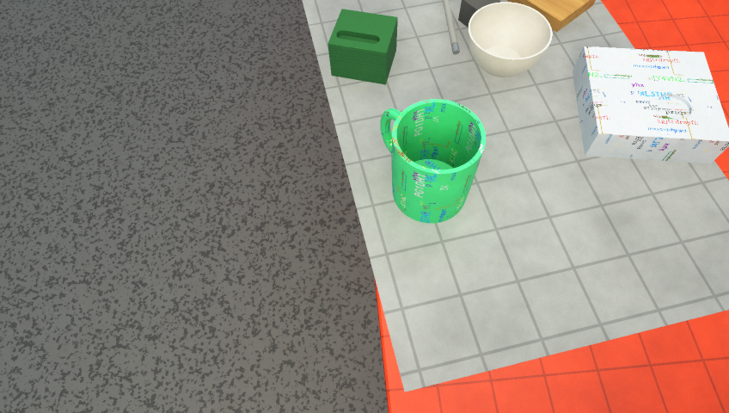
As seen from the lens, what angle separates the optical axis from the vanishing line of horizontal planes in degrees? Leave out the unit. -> 60
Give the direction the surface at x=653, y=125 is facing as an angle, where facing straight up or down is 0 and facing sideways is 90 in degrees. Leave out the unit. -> 0
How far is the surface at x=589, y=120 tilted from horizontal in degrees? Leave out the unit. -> 90
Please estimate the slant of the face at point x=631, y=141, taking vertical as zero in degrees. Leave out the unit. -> 0
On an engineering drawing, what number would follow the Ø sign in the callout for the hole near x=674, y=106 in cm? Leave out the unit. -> 3.4
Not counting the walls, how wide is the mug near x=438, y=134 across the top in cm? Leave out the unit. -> 7.3
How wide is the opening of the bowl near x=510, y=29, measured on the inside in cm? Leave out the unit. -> 8.9
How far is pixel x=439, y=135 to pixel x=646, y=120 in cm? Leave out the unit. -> 21.3
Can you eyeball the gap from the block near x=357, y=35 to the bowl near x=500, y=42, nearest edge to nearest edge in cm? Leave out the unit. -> 8.1
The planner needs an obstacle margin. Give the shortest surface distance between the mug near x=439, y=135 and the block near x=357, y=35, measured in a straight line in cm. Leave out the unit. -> 9.6
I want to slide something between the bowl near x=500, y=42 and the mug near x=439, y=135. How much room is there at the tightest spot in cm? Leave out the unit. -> 11.8
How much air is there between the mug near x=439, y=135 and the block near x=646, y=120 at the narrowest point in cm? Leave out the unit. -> 13.3
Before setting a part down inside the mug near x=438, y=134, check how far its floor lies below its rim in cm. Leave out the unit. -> 8.6
